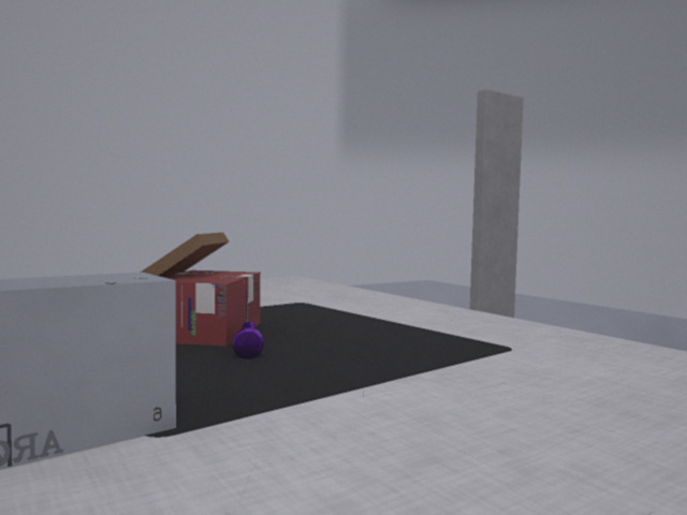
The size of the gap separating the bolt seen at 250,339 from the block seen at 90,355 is 10 cm.
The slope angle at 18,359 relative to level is 90 deg.
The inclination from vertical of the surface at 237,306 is 0 deg.
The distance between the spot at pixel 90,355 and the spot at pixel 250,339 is 17 cm.
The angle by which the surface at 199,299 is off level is 90 deg.
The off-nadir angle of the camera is 86 deg.
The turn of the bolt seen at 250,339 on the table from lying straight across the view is 81 deg.
